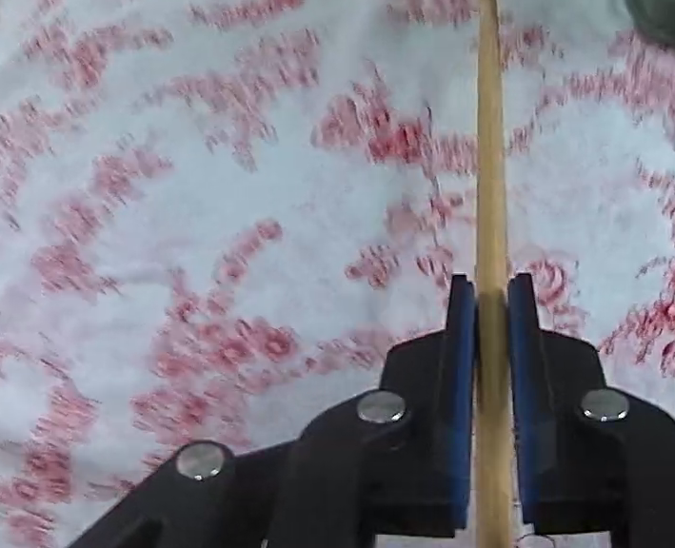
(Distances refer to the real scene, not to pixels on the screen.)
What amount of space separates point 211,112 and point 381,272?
0.094 metres

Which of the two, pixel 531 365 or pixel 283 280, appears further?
pixel 283 280

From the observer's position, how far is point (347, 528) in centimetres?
6.3

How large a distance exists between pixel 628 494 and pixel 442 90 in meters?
0.163

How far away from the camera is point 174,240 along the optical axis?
184mm

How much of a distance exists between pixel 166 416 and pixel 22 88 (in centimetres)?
18.2

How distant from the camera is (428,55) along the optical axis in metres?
0.205

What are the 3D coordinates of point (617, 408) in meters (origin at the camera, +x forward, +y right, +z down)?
(0.074, 0.037, 0.020)

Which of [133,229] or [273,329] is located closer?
[273,329]

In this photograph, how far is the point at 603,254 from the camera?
154 mm

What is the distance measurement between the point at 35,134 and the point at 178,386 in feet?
0.449

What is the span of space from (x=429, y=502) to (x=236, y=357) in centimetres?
9.9

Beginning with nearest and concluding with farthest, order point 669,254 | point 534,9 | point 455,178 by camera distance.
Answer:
point 669,254
point 455,178
point 534,9

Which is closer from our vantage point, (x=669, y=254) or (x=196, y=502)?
(x=196, y=502)

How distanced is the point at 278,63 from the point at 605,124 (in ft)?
0.411

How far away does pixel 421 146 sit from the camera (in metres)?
0.184

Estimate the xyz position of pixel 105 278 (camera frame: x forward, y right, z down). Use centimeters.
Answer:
(18.1, -7.6, 0.5)

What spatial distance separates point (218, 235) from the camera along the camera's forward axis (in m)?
0.181

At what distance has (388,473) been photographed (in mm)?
76

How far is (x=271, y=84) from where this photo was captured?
21.1 centimetres

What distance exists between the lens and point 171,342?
0.166 m

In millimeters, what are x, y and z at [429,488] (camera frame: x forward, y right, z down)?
(72, 10, 28)

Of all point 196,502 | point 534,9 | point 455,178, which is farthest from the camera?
point 534,9
